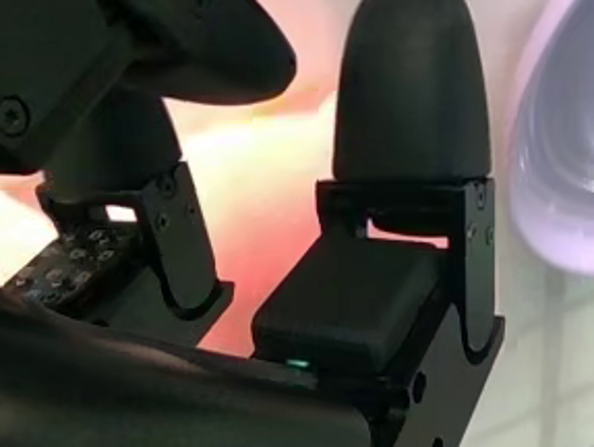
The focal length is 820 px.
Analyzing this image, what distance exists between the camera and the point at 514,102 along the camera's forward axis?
0.294 metres

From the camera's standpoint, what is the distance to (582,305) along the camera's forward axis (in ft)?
1.344

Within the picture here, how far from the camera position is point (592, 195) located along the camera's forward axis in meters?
0.338

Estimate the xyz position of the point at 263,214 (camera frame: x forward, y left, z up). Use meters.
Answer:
(0.294, 0.011, 0.003)

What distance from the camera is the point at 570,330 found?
42.1cm

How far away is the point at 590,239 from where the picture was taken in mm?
340

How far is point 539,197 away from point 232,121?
13.0 cm

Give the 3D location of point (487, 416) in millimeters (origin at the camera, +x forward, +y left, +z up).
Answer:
(447, -106, -108)

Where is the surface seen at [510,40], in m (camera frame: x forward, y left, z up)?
(0.286, -0.076, 0.066)

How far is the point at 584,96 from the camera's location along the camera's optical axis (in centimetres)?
30.9

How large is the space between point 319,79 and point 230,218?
0.192 feet

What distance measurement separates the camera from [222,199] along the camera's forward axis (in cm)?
28.3

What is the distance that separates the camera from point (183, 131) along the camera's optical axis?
0.261 metres

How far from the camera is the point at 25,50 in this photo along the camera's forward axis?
8.3 centimetres
